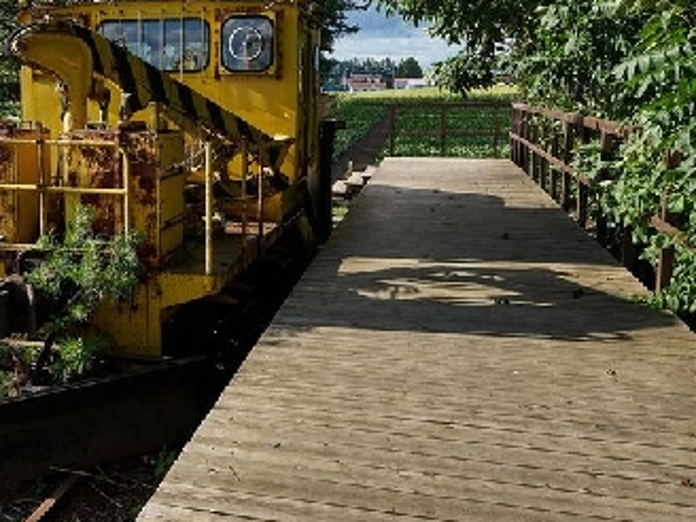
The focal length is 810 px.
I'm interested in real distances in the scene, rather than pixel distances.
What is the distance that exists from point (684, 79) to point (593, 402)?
182cm

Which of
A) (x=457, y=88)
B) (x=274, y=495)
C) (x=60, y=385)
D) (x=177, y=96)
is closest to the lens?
(x=274, y=495)

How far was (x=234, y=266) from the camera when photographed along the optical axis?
6.00 meters

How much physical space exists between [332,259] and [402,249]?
906 millimetres

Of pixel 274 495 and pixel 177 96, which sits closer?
pixel 274 495

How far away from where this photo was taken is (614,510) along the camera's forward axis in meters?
3.48

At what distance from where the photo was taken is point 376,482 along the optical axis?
359cm

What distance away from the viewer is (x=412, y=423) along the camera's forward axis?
168 inches

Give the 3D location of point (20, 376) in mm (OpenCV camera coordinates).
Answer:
(-2194, 781, 5193)

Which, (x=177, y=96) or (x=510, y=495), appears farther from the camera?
(x=177, y=96)

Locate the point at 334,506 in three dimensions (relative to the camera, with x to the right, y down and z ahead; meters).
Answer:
(-0.08, 0.97, 3.37)

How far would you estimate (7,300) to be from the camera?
5209 millimetres

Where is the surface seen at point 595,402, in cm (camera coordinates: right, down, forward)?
(125, 72, 467)

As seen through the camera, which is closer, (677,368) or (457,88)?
(677,368)

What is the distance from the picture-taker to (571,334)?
5911 mm

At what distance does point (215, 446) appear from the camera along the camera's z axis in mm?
3848

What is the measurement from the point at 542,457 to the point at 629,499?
1.46 feet

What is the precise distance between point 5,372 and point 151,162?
1.76 m

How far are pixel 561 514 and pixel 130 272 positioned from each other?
3072mm

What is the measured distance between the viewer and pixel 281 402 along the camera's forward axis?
446 centimetres

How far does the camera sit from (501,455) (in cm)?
394

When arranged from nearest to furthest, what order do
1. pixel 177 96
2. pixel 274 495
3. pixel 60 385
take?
pixel 274 495 < pixel 60 385 < pixel 177 96

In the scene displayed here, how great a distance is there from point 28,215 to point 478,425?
3490 mm
